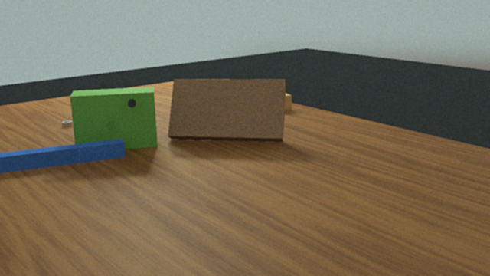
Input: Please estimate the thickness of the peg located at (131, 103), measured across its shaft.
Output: about 0.4 inches
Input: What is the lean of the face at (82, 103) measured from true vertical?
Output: about 0°
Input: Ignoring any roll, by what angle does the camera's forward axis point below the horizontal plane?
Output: about 16°
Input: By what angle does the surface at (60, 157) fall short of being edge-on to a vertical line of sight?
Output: about 0°
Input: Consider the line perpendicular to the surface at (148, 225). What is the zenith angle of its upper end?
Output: about 0°
